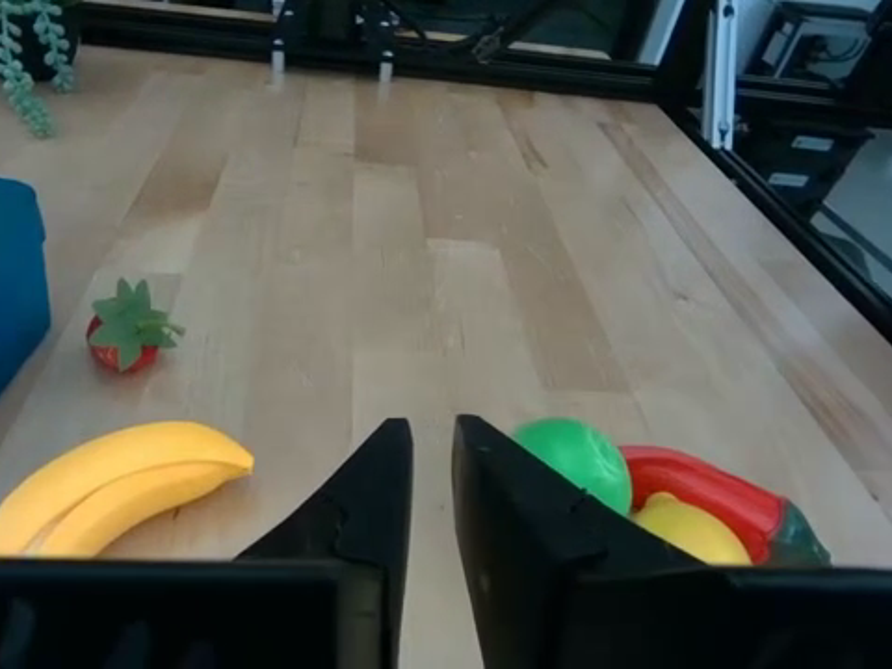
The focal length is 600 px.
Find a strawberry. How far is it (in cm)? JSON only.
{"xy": [132, 331], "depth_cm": 25.9}
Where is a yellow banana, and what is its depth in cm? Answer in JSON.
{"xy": [181, 448], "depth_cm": 20.5}
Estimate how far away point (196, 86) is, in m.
0.533
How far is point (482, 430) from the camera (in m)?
0.097
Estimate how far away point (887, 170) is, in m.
2.726
